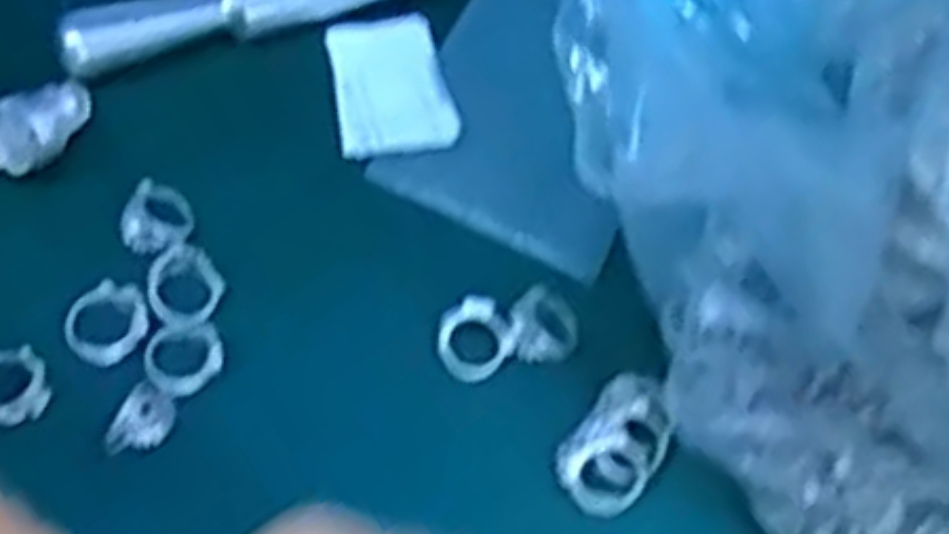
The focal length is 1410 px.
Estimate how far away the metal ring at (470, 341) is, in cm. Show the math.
Opposite edges: (475, 296), (475, 385)
True span ≈ 2.6 cm
Apparent span = 385 − 296 = 89 px
Distance = focal length × true span / apparent span = 1410 × 2.6 / 89 = 41.2 cm
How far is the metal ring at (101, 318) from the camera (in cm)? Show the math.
Opposite edges: (106, 279), (106, 368)
True span ≈ 2.6 cm
Apparent span = 368 − 279 = 89 px
Distance = focal length × true span / apparent span = 1410 × 2.6 / 89 = 41.2 cm
